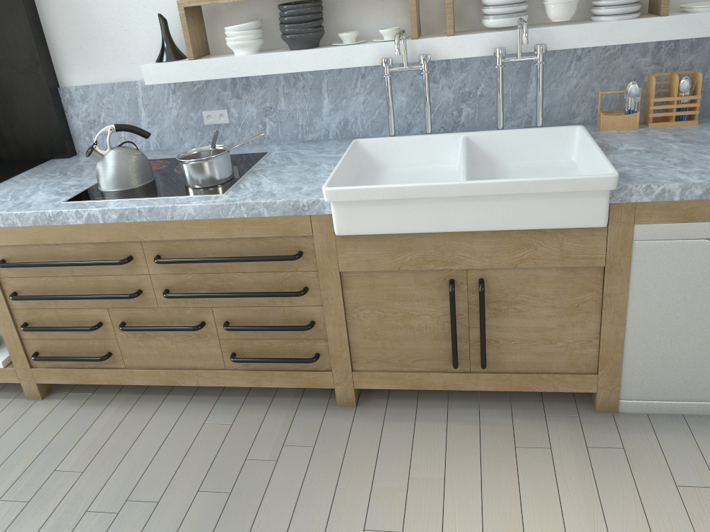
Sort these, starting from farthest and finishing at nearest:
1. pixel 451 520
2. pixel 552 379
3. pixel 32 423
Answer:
1. pixel 32 423
2. pixel 552 379
3. pixel 451 520

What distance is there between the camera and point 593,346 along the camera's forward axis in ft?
7.77

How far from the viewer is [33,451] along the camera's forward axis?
103 inches

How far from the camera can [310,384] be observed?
2.66 meters

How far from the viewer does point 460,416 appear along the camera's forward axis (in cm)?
254

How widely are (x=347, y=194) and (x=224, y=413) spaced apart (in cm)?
119

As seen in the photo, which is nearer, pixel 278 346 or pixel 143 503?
pixel 143 503

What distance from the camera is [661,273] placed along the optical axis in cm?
220

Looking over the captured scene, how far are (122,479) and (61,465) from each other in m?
0.31

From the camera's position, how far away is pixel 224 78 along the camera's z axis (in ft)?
10.2

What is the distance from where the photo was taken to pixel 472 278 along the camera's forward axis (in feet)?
7.67

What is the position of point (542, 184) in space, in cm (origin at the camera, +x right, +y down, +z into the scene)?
(64, -21, 208)

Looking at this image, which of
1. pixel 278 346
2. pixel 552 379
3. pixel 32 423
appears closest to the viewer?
pixel 552 379

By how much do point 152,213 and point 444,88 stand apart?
1482 mm

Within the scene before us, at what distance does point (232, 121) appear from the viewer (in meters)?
3.20

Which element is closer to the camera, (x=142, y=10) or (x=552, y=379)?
(x=552, y=379)

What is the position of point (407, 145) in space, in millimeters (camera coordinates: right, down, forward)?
(239, -466, 2811)

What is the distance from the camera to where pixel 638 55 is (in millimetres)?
2761

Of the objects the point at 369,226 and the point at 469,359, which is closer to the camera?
the point at 369,226

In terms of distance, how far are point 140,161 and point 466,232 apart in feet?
4.78

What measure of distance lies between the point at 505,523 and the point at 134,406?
1725 mm

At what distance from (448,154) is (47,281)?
6.10 feet

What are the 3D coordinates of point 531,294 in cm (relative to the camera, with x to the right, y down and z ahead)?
(67, 18, 233)
